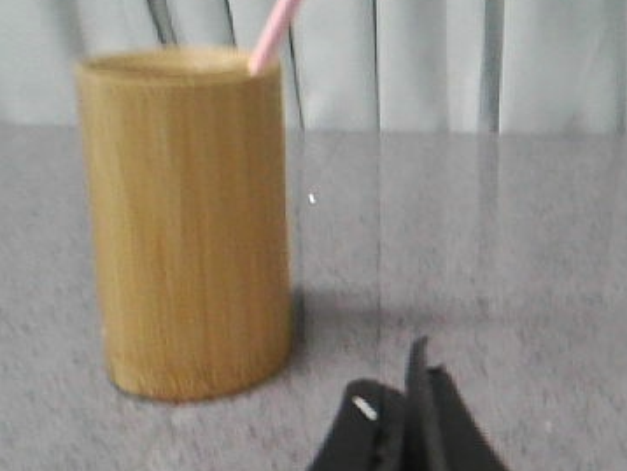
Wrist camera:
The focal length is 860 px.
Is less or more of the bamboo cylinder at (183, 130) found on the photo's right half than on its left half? less
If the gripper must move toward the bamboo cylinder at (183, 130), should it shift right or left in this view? left
